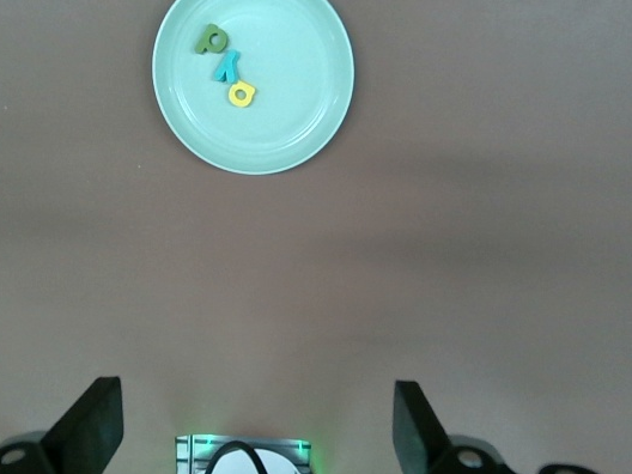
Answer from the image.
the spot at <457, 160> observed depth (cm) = 53
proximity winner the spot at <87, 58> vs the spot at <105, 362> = spot at <87, 58>
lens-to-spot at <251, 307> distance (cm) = 59
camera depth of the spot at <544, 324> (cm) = 63
